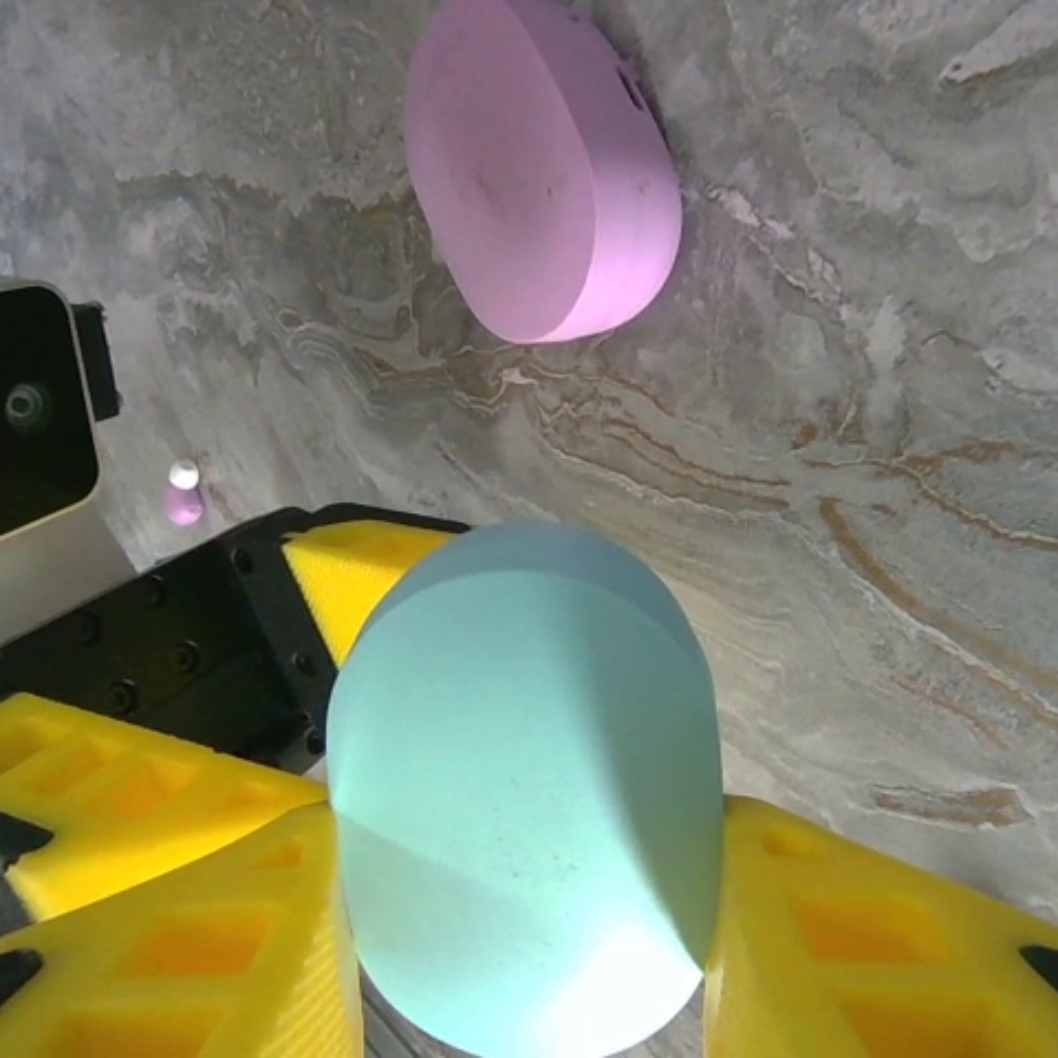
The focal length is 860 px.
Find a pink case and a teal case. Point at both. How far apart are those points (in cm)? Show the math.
Pink case: pixel (538, 177), depth ≈ 13.1 cm
Teal case: pixel (527, 816), depth ≈ 8.2 cm
Difference in the image plane ≈ 8.1 cm
Depth difference = 13.1 - 8.2 = 4.9 cm
Distance = √(difference in the image plane² + depth difference²) = √(8.1² + 4.9²) = 9.5 cm
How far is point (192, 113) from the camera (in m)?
0.290
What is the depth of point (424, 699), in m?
0.082
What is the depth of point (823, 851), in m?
0.079
